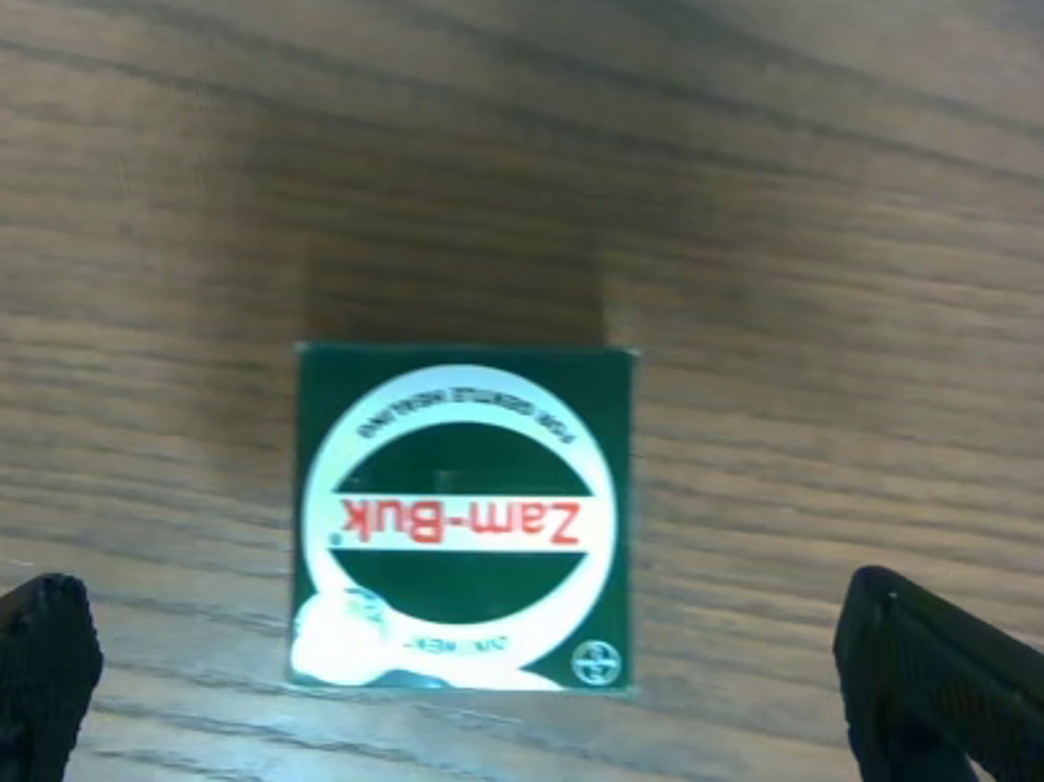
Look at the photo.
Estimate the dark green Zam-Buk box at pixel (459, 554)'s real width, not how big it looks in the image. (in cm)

About 5.9cm across.

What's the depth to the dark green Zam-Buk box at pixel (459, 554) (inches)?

5.8in from the camera.

